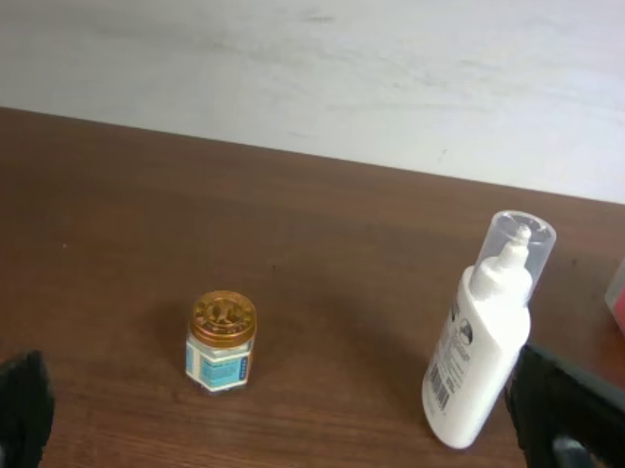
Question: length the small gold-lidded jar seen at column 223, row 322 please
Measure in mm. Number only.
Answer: 60

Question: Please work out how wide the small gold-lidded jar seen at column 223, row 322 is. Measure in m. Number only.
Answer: 0.04

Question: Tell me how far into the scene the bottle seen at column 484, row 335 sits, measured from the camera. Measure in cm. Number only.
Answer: 23

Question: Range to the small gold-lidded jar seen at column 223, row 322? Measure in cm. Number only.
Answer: 28

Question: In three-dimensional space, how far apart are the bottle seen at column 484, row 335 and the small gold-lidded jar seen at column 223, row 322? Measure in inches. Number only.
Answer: 6

